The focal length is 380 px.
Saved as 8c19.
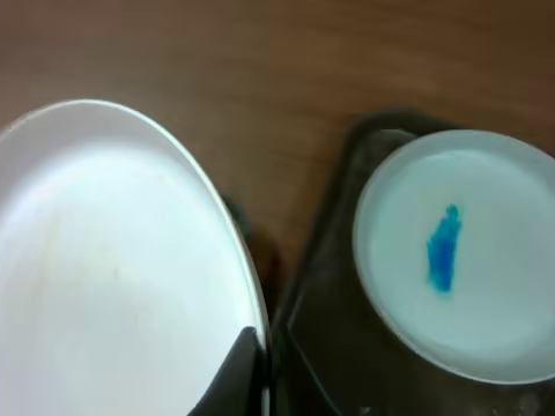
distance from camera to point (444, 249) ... 11.5in.
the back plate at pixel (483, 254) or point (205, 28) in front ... The back plate at pixel (483, 254).
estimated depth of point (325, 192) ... 12.2in.
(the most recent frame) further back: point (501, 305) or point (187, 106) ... Point (187, 106).
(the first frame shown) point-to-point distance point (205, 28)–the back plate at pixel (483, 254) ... 12.7in.
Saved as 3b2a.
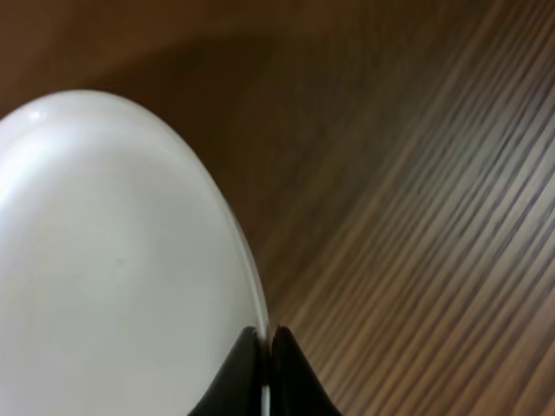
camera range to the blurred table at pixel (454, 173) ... 7.5in.
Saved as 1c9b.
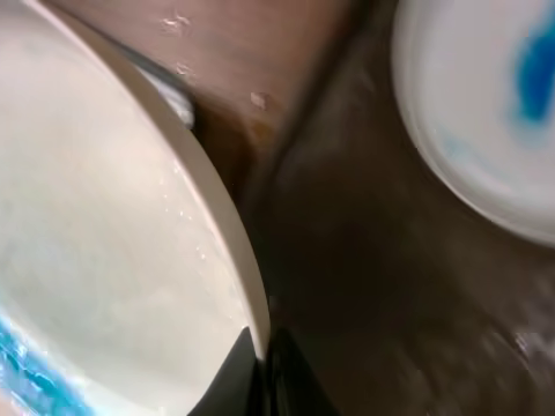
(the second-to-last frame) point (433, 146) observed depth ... 7.4in.
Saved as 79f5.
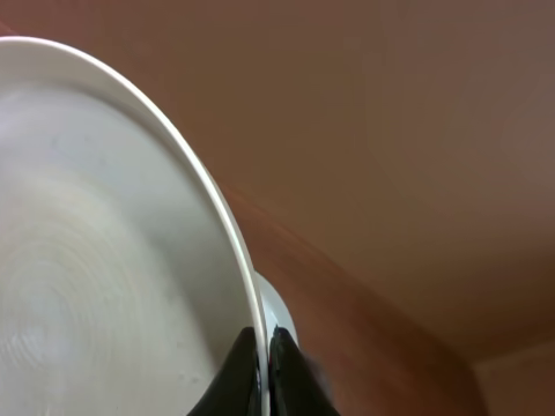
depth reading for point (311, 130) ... 21.6in.
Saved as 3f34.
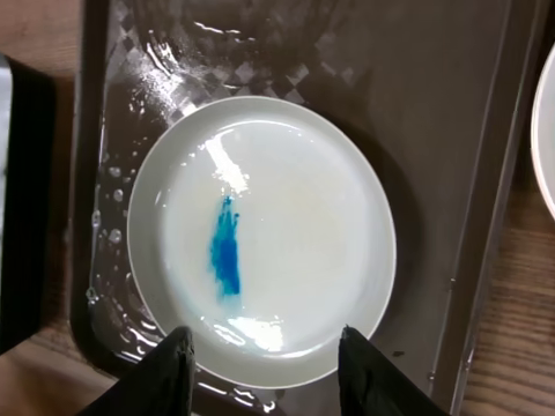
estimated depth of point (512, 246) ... 8.0in.
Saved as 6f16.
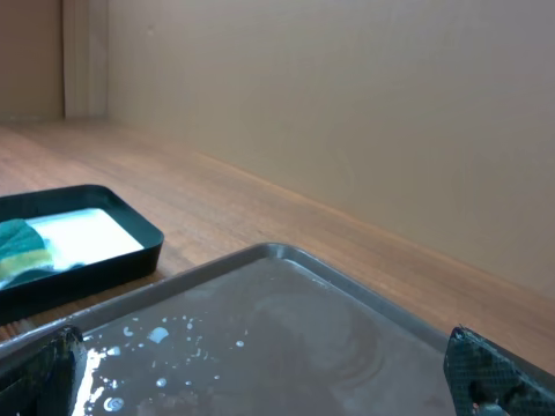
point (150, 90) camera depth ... 36.7in.
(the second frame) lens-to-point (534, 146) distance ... 7.5in.
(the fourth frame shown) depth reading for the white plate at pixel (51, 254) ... 4.7in.
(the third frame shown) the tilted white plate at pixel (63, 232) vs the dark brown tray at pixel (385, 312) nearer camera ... The tilted white plate.
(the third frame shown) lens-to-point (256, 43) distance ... 9.0in.
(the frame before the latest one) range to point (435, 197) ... 8.4in.
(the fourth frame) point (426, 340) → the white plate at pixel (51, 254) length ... 32.8in.
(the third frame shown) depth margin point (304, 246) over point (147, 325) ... 4.7in.
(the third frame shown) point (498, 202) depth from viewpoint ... 8.2in.
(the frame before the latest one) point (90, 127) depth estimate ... 11.7in.
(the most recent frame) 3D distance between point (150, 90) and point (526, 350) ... 35.6in.
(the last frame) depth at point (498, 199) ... 21.3in.
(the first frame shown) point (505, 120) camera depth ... 13.0in.
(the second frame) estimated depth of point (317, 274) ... 7.4in.
